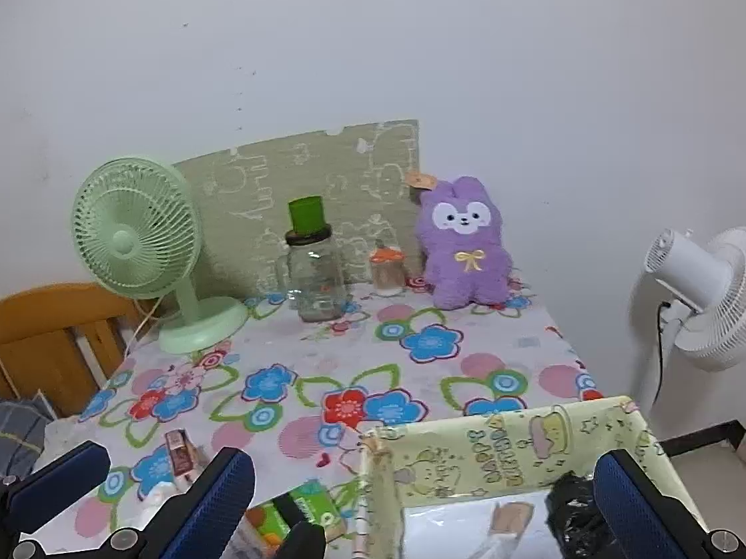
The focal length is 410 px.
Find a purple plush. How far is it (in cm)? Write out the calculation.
Pixel: (468, 265)
Edges: (424, 249), (500, 236)
Span in pixels = √((500 - 424)² + (249 - 236)²) = 77 px
True span ≈ 12.0 cm
Distance from the camera = focal length · true span / span in pixels = 410 · 12.0 / 77 = 63.9 cm
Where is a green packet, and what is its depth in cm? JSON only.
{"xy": [309, 496], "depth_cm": 31.2}
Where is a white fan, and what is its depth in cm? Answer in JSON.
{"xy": [728, 289], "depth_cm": 57.8}
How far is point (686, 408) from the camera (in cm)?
103.5
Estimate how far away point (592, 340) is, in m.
0.86
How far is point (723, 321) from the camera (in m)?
0.57
